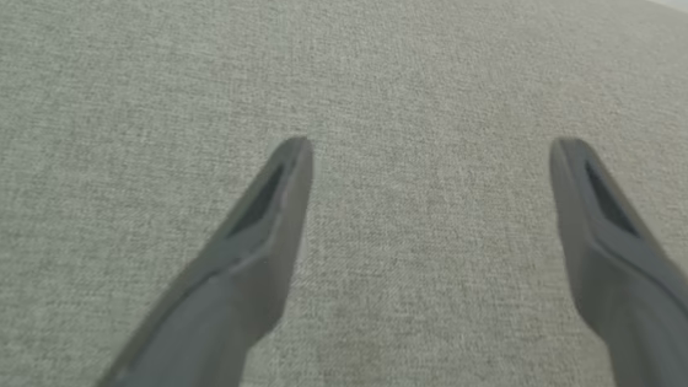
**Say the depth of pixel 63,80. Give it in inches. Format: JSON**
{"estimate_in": 7.6}

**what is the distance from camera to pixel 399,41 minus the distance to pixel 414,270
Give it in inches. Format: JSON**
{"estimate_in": 2.9}

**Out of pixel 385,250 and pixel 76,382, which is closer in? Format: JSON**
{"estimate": "pixel 76,382"}

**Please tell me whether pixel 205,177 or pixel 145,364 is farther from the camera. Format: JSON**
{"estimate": "pixel 205,177"}

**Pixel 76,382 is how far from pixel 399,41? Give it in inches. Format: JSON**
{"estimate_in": 7.0}

